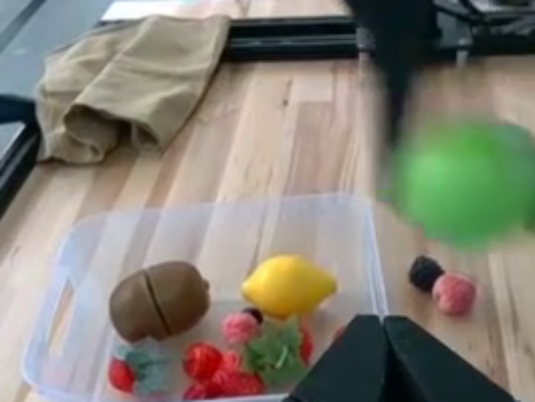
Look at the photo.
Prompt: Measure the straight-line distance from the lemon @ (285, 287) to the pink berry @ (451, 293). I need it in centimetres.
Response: Roughly 11.7 cm.

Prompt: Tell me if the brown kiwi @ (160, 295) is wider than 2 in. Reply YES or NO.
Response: YES

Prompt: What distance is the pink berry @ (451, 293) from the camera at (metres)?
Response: 0.456 m, roughly.

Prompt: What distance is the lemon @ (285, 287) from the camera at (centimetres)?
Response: Roughly 42.7 cm.

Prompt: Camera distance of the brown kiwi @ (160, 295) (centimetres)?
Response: Depth: 42.8 cm.

